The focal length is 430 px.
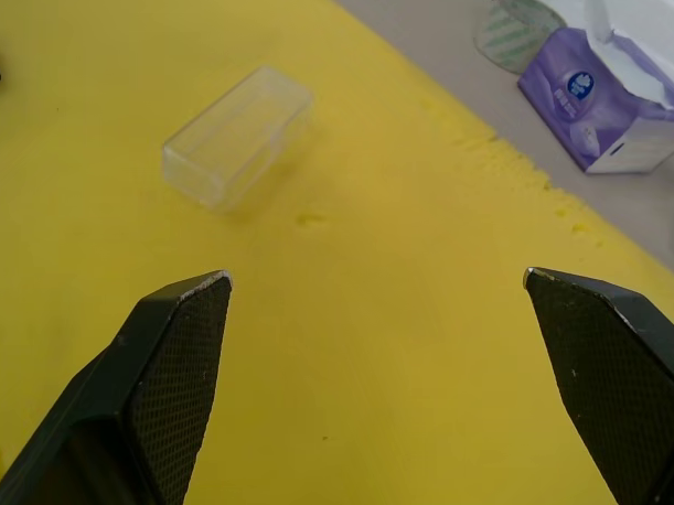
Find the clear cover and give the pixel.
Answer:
(236, 136)

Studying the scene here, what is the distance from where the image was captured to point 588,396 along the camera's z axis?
0.078 m

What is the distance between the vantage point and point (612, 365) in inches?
2.76

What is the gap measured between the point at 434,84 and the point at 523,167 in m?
0.096

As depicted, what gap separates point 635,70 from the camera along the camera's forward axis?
34.0cm

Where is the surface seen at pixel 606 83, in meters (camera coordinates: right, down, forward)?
(0.209, -0.132, 0.334)

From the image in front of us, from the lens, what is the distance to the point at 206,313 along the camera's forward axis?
8.6 cm

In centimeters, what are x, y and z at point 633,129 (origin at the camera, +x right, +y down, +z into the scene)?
(22.3, -9.3, 32.3)

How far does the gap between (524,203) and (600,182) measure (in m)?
0.114

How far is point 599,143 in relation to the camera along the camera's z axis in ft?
1.119

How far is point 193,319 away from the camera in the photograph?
0.255 feet

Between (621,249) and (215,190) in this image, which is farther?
(621,249)

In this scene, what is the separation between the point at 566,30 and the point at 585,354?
1.263 feet

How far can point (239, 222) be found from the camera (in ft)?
0.677

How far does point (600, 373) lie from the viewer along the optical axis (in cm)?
7.4

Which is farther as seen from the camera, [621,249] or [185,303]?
[621,249]

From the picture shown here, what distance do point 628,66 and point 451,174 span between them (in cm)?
19.2

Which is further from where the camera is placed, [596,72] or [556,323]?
[596,72]
